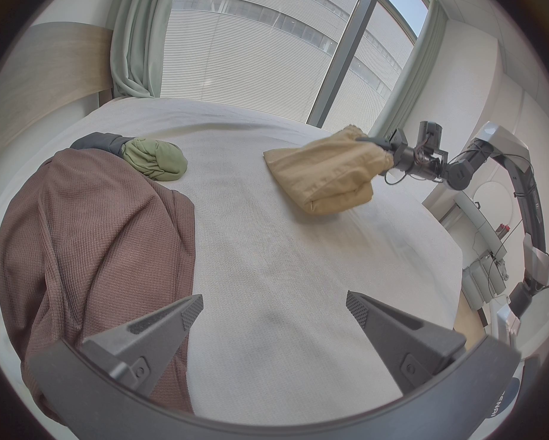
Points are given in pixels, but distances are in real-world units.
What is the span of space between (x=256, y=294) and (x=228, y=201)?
14.5cm

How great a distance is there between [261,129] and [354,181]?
0.48 m

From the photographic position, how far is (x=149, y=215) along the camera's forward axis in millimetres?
141

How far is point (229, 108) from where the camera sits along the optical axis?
2.447ft

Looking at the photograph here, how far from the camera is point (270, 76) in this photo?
90.9 centimetres

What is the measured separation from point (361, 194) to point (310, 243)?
0.12m

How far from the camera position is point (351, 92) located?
1.08 m

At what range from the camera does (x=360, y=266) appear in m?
0.23

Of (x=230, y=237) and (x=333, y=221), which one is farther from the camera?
(x=333, y=221)

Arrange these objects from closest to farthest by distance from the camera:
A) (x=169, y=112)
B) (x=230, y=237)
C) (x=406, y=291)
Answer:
(x=230, y=237)
(x=406, y=291)
(x=169, y=112)

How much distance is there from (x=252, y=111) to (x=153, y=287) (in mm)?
1095

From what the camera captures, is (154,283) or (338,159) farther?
(338,159)

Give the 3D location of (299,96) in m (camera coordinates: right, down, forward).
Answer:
(0.219, -1.068, 1.107)

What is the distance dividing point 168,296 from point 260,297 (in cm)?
9.2

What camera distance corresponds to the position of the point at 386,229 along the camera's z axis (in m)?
0.34

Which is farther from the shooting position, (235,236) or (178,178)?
(178,178)

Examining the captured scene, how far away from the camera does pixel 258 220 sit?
0.752 ft

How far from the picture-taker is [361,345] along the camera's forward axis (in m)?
0.14

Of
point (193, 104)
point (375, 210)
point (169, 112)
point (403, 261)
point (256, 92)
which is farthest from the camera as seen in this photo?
point (256, 92)

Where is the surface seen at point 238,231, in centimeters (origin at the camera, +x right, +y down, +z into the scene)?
(-4.9, 1.5, 20.5)

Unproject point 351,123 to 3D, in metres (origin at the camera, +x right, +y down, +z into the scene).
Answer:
(0.805, -0.997, 1.326)

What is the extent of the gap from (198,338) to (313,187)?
0.24m

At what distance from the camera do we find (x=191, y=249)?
161 mm
